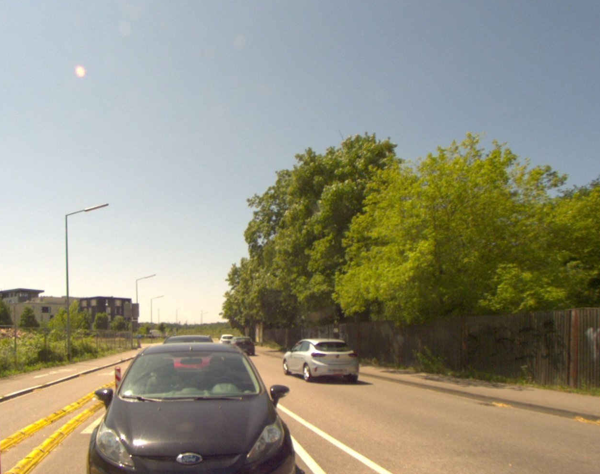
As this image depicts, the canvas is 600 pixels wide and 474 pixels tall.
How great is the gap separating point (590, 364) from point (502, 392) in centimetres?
194

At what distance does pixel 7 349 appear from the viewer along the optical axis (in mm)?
15880

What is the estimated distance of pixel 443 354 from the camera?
16945mm

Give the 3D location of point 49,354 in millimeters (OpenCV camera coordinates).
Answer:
(-12513, 5551, 19267)

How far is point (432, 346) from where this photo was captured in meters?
17.7

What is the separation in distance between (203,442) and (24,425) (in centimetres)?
632

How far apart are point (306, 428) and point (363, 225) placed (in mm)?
14357

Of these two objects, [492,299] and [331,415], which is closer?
[331,415]

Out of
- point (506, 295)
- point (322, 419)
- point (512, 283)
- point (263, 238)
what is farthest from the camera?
point (263, 238)

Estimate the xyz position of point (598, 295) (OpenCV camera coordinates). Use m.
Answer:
(31.43, 7.08, 55.89)

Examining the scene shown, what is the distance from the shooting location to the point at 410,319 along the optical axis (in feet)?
60.6

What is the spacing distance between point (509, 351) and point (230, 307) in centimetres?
5426

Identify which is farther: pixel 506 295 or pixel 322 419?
pixel 506 295

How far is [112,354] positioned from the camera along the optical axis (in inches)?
1227

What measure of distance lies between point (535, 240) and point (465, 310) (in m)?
2.98

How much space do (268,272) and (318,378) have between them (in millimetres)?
19009

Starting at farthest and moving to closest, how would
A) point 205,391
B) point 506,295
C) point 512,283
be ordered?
point 512,283 → point 506,295 → point 205,391

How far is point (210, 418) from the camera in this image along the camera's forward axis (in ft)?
11.4

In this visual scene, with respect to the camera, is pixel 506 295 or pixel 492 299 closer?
pixel 506 295

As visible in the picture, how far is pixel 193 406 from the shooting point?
14.5ft

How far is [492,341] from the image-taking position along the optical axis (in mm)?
14945

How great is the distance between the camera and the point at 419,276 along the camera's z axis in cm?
1609

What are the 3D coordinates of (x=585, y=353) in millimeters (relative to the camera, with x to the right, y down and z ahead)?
(6737, 2943, 12070)
